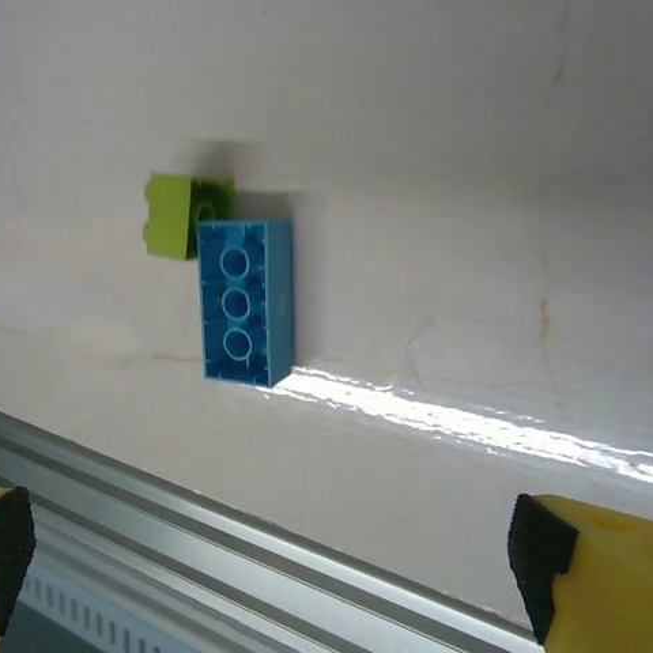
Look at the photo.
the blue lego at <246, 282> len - 6.2 centimetres
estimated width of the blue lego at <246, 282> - 3.6 centimetres
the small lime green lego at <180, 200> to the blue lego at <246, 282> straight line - 4.0 centimetres
